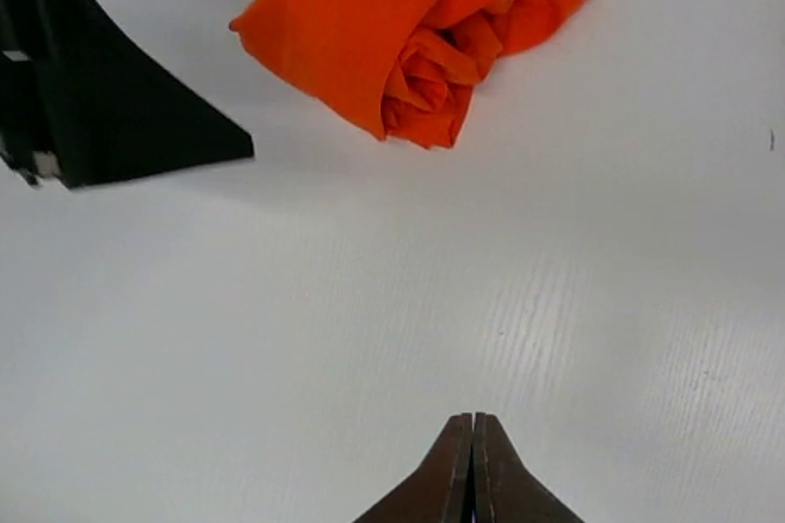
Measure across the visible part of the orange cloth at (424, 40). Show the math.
Physical size ≈ 18.1 cm
Edges: (242, 40), (544, 40)
Size in the image = 544 - 242 = 302 px
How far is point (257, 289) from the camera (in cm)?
46.5
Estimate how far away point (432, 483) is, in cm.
10.2
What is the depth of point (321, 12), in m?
0.344
